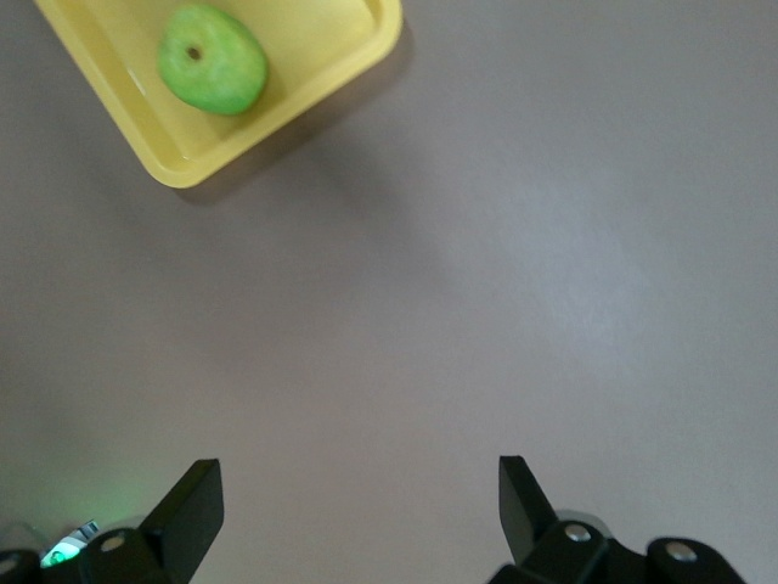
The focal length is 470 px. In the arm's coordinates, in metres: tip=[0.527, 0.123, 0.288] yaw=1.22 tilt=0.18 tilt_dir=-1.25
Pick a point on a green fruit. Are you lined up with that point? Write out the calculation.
Green fruit: at (212, 61)
Going straight down, the gripper lands at: (420, 288)
Gap right in the image ~ -0.150 m
Gap up in the image ~ 0.186 m
Image right, in the arm's axes = (cos(yaw), sin(yaw)) = (cos(1.22), sin(1.22)) = (0.344, 0.939)
Image up, in the arm's axes = (-sin(yaw), cos(yaw)) = (-0.939, 0.344)
Move = gap right * image right + gap up * image up = -0.150 * (0.344, 0.939) + 0.186 * (-0.939, 0.344) = (-0.226, -0.077) m
Goal = tip + move = (0.527, 0.123) + (-0.226, -0.077) = (0.301, 0.046) m
Distance to move = sqrt((-0.226)**2 + (-0.077)**2) = 0.239 m
Lined up (within 0.02 m)? 0.239 >= 0.02, so no
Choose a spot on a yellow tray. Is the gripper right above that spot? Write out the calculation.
Yellow tray: at (320, 43)
Going straight down, the gripper lands at: (420, 288)
Gap right in the image ~ -0.086 m
Gap up in the image ~ 0.214 m
Image right, in the arm's axes = (cos(yaw), sin(yaw)) = (cos(1.22), sin(1.22)) = (0.344, 0.939)
Image up, in the arm's axes = (-sin(yaw), cos(yaw)) = (-0.939, 0.344)
Move = gap right * image right + gap up * image up = -0.086 * (0.344, 0.939) + 0.214 * (-0.939, 0.344) = (-0.231, -0.007) m
Goal = tip + move = (0.527, 0.123) + (-0.231, -0.007) = (0.296, 0.116) m
Distance to move = sqrt((-0.231)**2 + (-0.007)**2) = 0.231 m
Lined up (within 0.02 m)? 0.231 >= 0.02, so no
